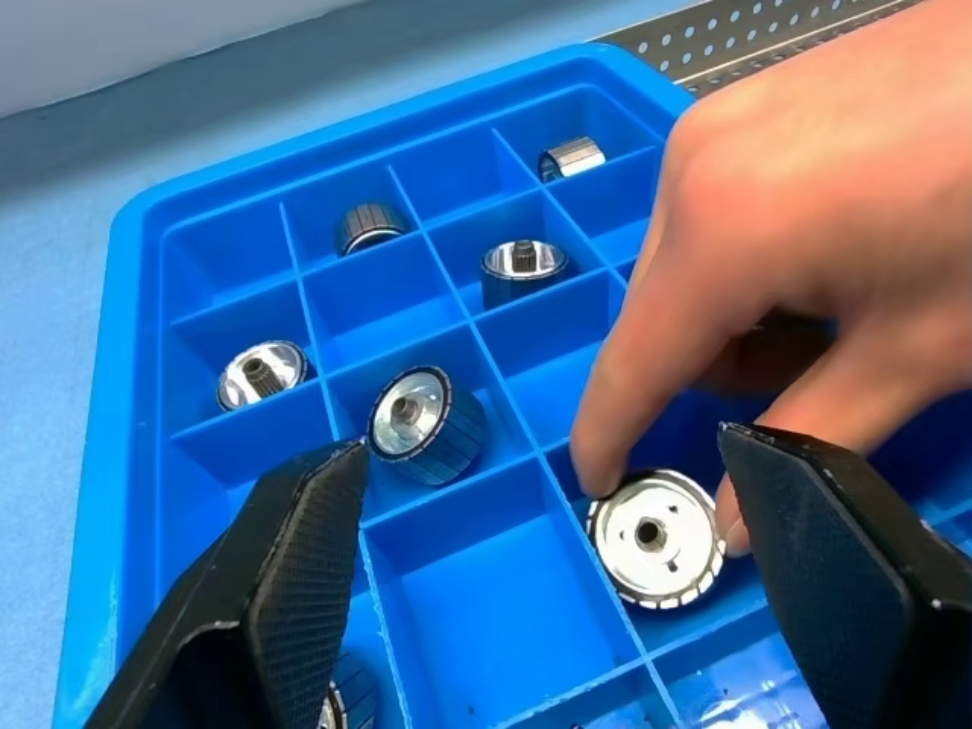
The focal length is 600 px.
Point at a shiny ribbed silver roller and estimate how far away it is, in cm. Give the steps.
Location: (372, 224)
Endpoints: (338, 235), (398, 214)
Size in the image = √((398 - 338)² + (235 - 214)²) = 64 px
True size ≈ 2.6 cm
Distance from the camera = focal length · true size / size in the image = 600 · 2.6 / 64 = 24.4 cm
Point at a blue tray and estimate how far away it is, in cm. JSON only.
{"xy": [491, 621], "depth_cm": 16.9}
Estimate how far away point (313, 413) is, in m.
0.198
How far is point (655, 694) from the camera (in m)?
0.125
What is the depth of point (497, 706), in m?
0.156
